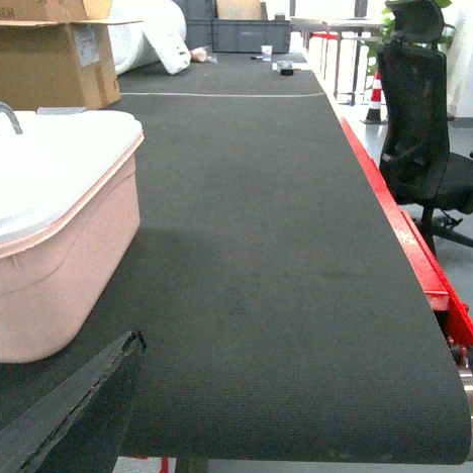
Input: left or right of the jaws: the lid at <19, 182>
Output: left
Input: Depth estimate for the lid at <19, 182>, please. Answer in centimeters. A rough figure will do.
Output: 34 centimeters
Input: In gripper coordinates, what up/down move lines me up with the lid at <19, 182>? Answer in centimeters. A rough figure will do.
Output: down: 5 centimeters
